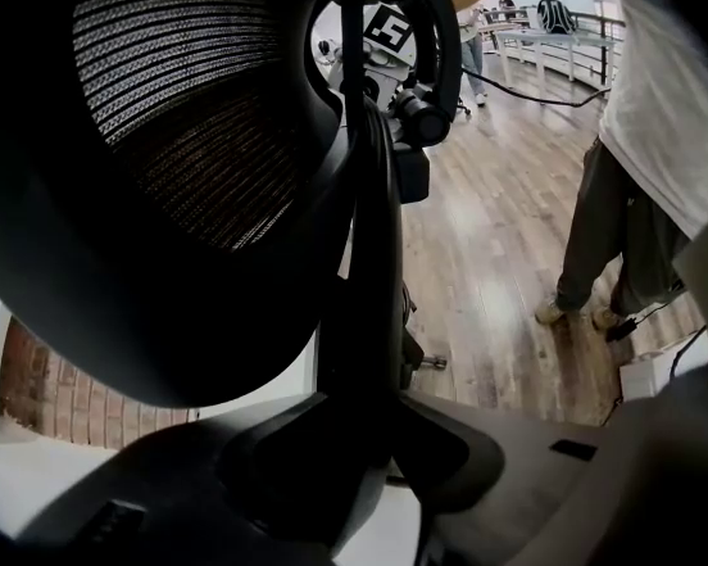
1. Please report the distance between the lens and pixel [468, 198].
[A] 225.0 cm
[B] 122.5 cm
[B]
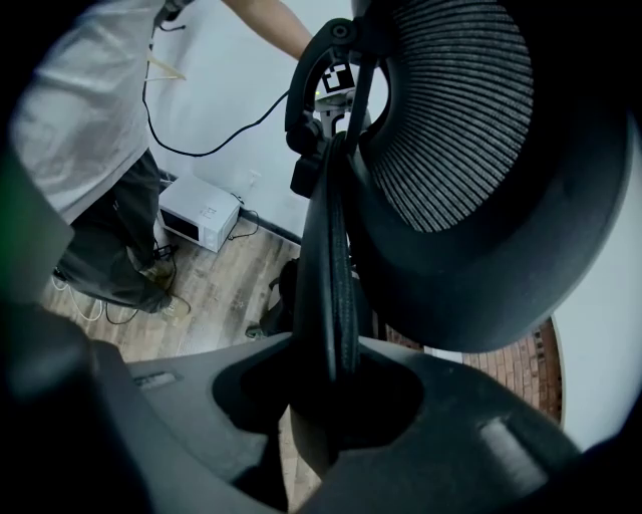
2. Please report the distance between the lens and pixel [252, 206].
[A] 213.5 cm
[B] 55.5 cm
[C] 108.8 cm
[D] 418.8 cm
[C]
